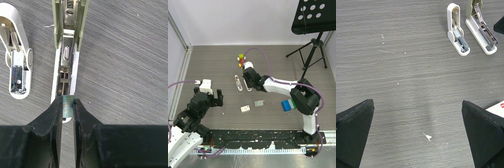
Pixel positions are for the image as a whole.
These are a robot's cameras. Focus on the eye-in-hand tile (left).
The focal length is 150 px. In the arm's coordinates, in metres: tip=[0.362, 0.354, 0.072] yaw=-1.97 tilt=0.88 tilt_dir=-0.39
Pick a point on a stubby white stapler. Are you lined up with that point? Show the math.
Stubby white stapler: at (15, 52)
Where the gripper would land, going straight down: (69, 96)
Offset right in the image: about -0.063 m
Offset up in the image: about 0.055 m
Image right, in the arm's axes = (cos(yaw), sin(yaw)) = (cos(-1.97), sin(-1.97)) = (-0.389, -0.921)
Image up, in the arm's axes = (-sin(yaw), cos(yaw)) = (0.921, -0.389)
Move = offset right * image right + offset up * image up = -0.063 * (-0.389, -0.921) + 0.055 * (0.921, -0.389) = (0.075, 0.037) m
Target = tip + move = (0.362, 0.354) + (0.075, 0.037) = (0.437, 0.391) m
Distance to move = sqrt(0.075^2 + 0.037^2) = 0.084 m
Lined up (within 0.02 m)? 0.084 >= 0.02, so no
